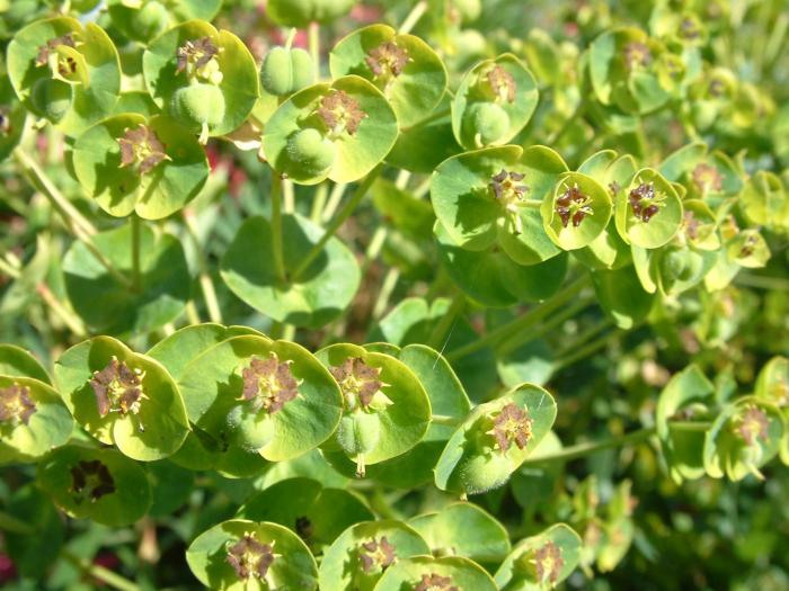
how wide the green leaf at (301,292) is? No need to be exact. 2 centimeters
How far does the camera sit from the green seed pod at (484,473)? No need to be exact. 17 centimeters
How far off is the cup-shaped bract at (262,396) from whoever took this picture? No need to be exact. 16 centimeters
depth of the brown nectar gland at (268,383)
No need to be exact. 16 centimeters
How far back from the lens is the thin stalk at (522,320)? No need to be exact. 20 centimeters
